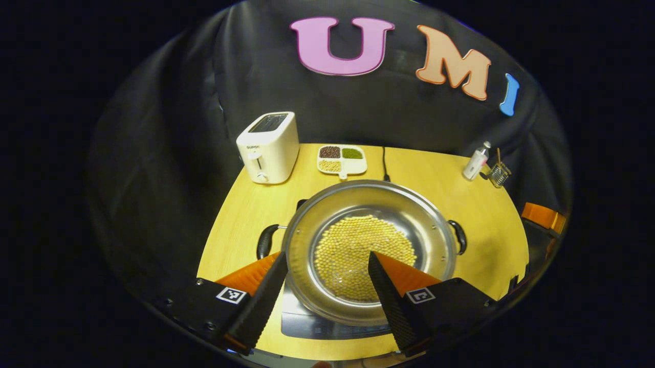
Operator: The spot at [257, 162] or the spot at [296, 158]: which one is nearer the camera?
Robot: The spot at [257, 162].
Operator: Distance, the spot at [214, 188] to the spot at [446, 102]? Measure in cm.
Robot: 99 cm.
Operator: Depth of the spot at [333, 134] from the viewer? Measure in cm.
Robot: 57 cm.
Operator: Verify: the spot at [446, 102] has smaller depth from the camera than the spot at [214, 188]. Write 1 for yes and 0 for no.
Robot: 1
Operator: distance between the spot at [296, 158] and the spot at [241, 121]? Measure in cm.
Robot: 29 cm.
